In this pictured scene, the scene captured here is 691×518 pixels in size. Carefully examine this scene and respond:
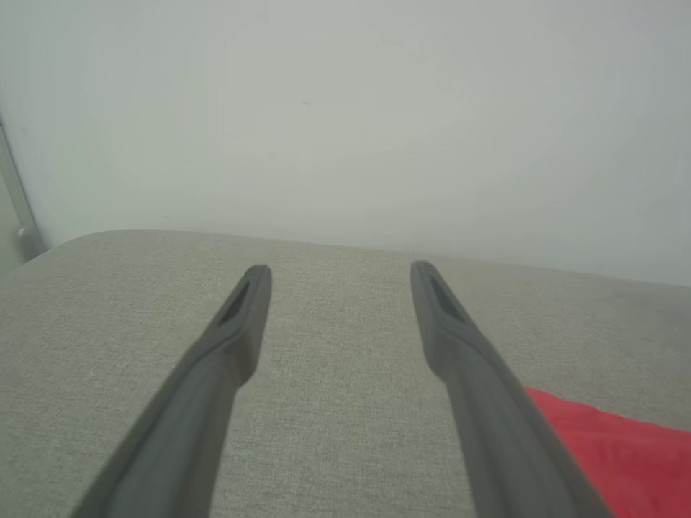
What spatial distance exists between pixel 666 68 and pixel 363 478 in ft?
2.316

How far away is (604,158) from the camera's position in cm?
56.7

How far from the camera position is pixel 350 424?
24.2cm

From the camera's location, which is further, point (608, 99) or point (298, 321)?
point (608, 99)

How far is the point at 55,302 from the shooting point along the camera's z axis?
0.340 m

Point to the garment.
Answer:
[654, 460]

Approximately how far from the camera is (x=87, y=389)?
9.94 inches

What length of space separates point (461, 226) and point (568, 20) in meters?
0.353

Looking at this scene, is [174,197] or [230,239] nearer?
[230,239]

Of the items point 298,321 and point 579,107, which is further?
point 579,107

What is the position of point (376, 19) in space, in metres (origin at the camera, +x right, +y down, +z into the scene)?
(0.045, -0.356, 0.501)

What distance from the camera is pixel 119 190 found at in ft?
2.206

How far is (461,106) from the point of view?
549mm

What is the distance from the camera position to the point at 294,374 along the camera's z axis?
0.904 ft

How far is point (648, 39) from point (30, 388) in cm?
83.3

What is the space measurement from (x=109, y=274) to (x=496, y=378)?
1.404 ft

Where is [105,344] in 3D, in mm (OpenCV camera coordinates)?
(-196, 70, 292)

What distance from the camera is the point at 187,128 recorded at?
603 millimetres
